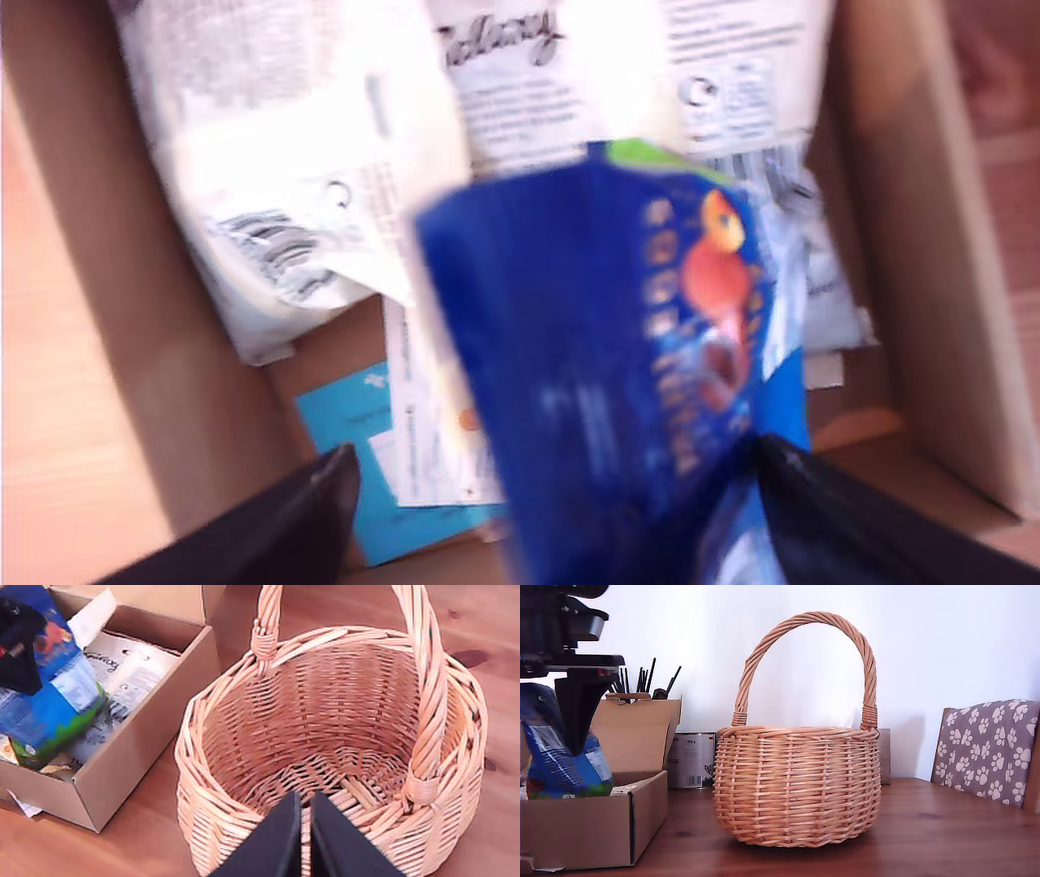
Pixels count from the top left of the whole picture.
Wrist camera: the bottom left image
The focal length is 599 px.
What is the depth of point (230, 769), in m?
0.48
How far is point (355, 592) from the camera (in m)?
0.70
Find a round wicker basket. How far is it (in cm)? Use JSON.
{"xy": [328, 747], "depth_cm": 52.3}
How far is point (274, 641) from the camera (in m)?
0.44
